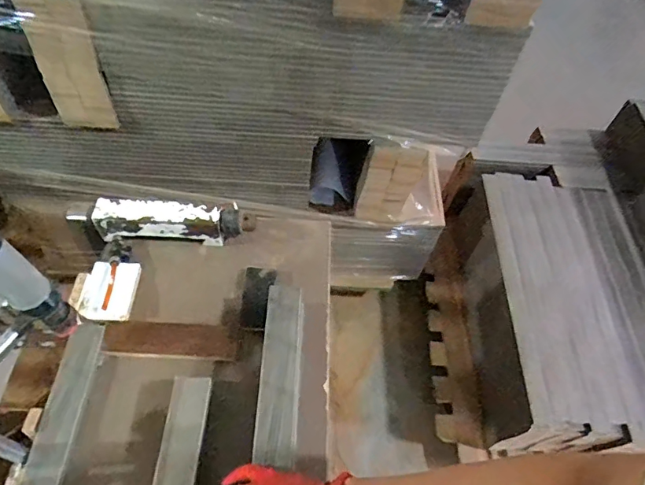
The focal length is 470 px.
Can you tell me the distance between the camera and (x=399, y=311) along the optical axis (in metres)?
1.672

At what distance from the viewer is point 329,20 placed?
94.0cm

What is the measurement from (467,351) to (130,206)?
43.13 inches

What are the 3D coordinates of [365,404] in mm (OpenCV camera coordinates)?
(138, 520, 1513)

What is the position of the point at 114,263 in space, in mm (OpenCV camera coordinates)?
(-331, 33, 750)

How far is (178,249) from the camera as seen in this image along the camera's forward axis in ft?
2.611

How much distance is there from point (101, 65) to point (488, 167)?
1228 mm

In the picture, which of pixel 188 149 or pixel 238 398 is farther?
pixel 188 149

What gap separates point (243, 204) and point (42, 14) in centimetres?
65.8

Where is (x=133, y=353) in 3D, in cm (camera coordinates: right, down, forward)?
(-27.7, 16.3, 68.9)

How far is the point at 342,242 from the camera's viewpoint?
1526 millimetres

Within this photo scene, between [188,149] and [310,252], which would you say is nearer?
[310,252]

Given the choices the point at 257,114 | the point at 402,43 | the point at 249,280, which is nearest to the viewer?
the point at 249,280

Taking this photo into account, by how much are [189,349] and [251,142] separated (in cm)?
69.4

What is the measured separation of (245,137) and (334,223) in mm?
397

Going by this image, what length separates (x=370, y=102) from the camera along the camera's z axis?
1.127 m

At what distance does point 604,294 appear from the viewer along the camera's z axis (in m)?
1.400

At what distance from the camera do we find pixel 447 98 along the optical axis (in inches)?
43.05

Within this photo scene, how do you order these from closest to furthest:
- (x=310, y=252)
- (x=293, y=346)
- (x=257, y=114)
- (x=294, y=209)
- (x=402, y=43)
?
(x=293, y=346) < (x=310, y=252) < (x=402, y=43) < (x=257, y=114) < (x=294, y=209)

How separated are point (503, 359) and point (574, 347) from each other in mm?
201

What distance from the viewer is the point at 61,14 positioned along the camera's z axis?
2.934 feet

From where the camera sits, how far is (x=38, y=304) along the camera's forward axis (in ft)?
1.817
